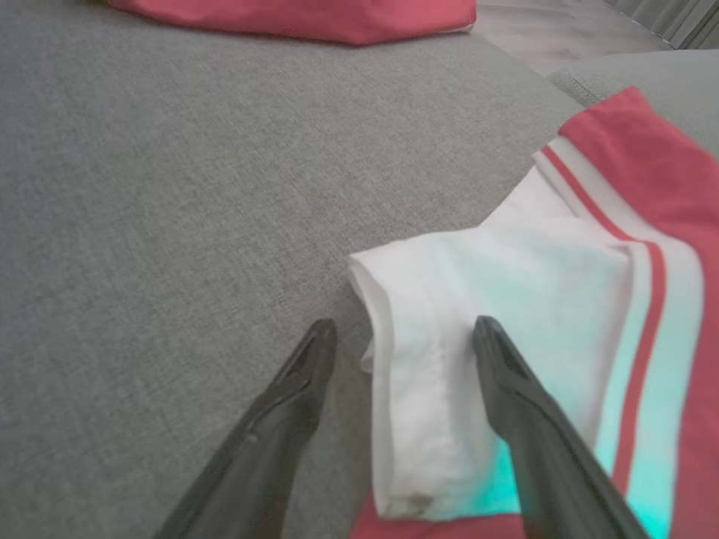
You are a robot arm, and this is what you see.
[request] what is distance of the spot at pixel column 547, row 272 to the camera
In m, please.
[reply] 0.112
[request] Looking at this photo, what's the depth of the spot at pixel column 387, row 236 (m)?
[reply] 0.128
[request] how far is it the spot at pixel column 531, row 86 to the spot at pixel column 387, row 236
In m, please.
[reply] 0.216
